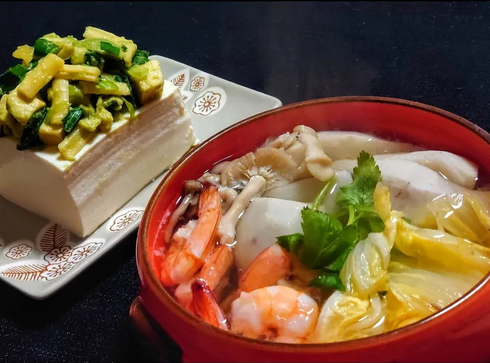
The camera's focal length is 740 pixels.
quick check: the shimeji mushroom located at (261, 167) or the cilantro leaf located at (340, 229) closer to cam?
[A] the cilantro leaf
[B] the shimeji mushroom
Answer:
A
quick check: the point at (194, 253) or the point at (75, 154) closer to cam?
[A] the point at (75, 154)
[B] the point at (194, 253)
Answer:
B
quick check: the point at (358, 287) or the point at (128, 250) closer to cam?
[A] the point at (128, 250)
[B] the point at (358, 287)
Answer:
B
